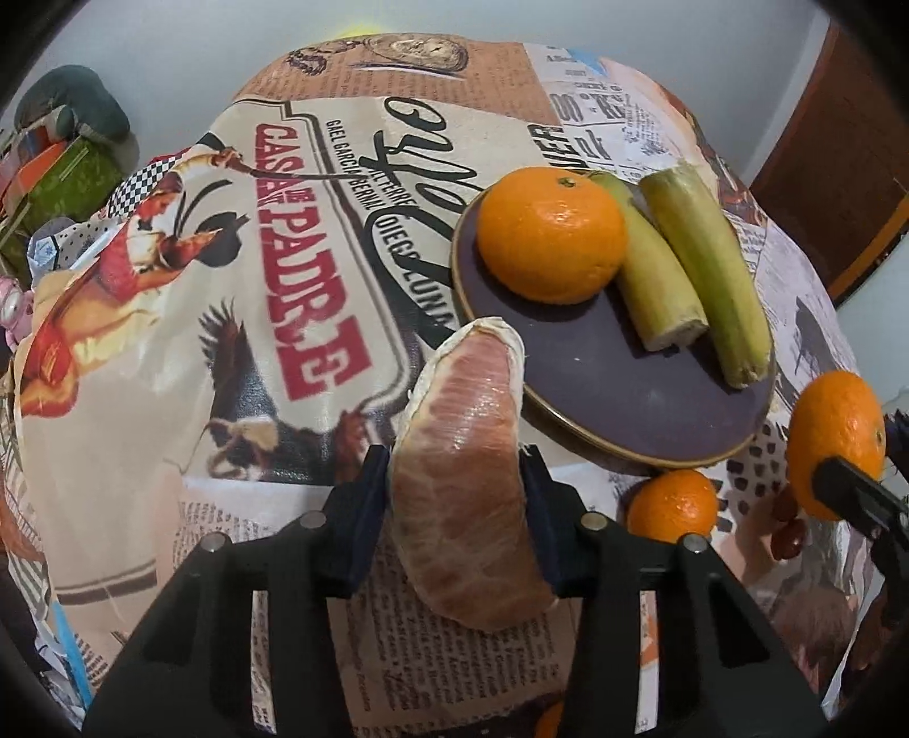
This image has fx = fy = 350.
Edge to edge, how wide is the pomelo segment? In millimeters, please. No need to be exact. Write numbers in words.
Forty millimetres.
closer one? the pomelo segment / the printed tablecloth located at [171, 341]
The pomelo segment.
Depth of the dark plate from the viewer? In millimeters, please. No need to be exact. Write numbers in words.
One hundred thirty-five millimetres.
